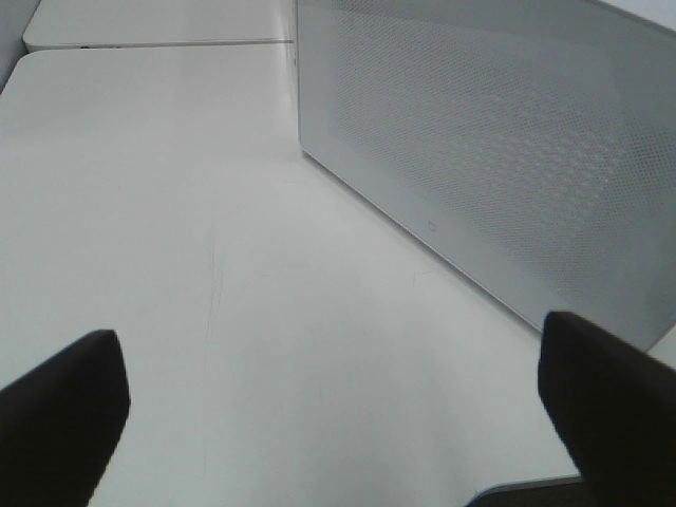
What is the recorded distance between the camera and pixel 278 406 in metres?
0.38

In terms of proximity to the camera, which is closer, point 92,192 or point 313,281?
point 313,281

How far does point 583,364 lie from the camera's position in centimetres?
10.3

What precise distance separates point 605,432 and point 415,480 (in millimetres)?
280

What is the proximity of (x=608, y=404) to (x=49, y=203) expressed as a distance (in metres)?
0.52

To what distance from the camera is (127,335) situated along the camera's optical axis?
0.41 m

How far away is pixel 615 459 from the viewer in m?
0.10

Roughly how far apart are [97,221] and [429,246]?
30.9cm

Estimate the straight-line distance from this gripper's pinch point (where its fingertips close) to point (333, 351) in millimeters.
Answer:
293

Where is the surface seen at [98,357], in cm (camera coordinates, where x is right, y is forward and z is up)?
(-4.9, 10.8, -2.6)

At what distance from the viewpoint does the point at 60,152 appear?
0.55 m

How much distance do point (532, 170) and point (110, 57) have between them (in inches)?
22.20

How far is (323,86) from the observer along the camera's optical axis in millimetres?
462

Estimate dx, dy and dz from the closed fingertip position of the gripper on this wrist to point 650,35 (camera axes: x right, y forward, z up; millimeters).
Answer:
(144, 121, 121)

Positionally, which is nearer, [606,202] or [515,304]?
[606,202]

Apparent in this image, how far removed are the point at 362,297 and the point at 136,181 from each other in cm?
26.0

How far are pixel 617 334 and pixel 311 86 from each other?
31.6cm

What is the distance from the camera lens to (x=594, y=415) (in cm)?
10.1

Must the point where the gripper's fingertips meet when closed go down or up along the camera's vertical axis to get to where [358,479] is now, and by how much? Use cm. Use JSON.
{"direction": "down", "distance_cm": 13.2}

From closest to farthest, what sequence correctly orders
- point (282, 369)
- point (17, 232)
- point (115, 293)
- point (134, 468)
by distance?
point (134, 468)
point (282, 369)
point (115, 293)
point (17, 232)

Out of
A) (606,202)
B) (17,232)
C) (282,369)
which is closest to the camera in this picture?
(606,202)

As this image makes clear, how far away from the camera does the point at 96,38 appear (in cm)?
69.9

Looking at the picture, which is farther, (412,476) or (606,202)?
(412,476)

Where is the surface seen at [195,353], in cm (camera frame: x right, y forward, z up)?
(-10.8, 40.3, -9.5)

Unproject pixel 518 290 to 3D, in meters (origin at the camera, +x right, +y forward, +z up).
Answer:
(0.140, 0.402, -0.046)

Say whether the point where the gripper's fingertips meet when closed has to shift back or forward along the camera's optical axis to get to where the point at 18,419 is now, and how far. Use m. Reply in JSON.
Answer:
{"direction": "back", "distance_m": 0.038}

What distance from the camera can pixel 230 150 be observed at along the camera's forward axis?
559 mm
